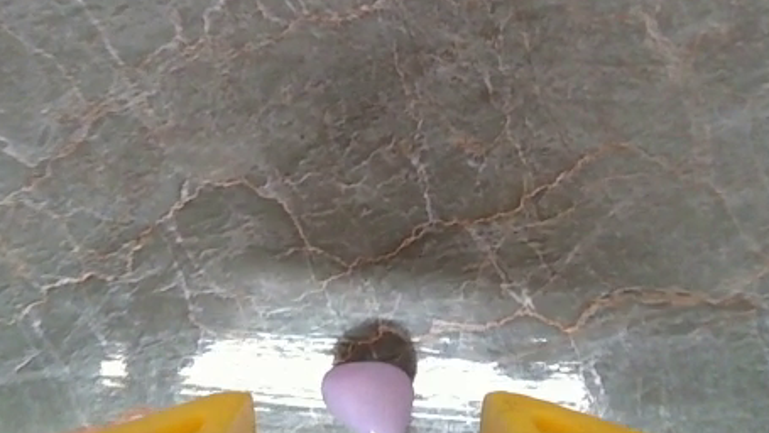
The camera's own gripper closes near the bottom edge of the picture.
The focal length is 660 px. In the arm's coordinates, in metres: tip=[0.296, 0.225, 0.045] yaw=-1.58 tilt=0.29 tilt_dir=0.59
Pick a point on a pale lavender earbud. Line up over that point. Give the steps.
Pale lavender earbud: pixel (367, 396)
Where the gripper would land: (393, 330)
Error right in the picture ≈ -0.003 m
Error up in the picture ≈ -0.007 m
Picture right, in the arm's axes = (cos(yaw), sin(yaw)) = (cos(-1.58), sin(-1.58)) = (-0.009, -1.000)
Picture up, in the arm's axes = (-sin(yaw), cos(yaw)) = (1.000, -0.009)
Move = error right · picture right + error up · picture up = -0.003 · (-0.009, -1.000) + (-0.007) · (1.000, -0.009) = (-0.007, 0.003) m
Target = tip + move = (0.296, 0.225) + (-0.007, 0.003) = (0.289, 0.228) m
Length of the move = √((-0.007)² + 0.003²) = 0.008 m
Lined up before the move (within 0.02 m)? 0.008 < 0.02, so yes
